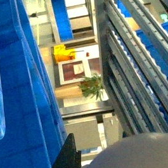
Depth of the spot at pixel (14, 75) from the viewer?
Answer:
0.53 m
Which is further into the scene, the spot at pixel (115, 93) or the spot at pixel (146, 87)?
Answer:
the spot at pixel (115, 93)
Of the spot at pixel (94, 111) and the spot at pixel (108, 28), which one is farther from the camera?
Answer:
the spot at pixel (94, 111)
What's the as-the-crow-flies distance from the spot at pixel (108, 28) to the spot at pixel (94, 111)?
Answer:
0.46 m
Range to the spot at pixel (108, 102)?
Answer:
1.39 m
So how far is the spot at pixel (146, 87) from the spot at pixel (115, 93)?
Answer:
0.43 m
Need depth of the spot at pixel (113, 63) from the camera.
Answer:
1.23 m
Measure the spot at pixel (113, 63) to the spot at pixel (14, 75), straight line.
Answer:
0.77 m
